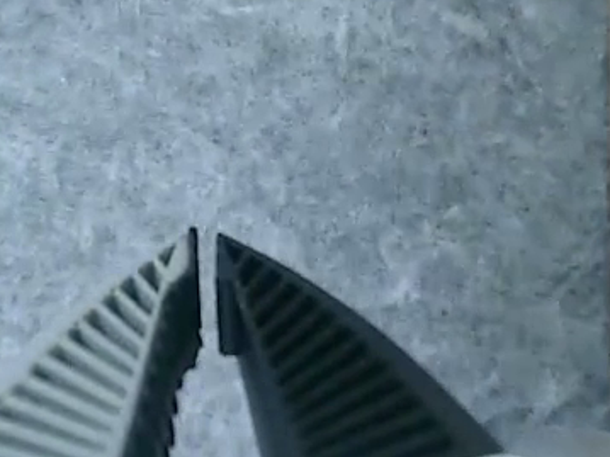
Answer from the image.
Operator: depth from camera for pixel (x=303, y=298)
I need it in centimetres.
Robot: 11.5 cm
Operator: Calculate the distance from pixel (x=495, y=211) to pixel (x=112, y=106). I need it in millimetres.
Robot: 93 mm
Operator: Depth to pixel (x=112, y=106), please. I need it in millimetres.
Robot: 176 mm
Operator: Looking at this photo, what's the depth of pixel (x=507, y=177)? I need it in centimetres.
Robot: 18.3 cm
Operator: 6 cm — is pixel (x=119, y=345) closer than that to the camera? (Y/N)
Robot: N
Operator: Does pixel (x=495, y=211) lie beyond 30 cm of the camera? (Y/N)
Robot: N
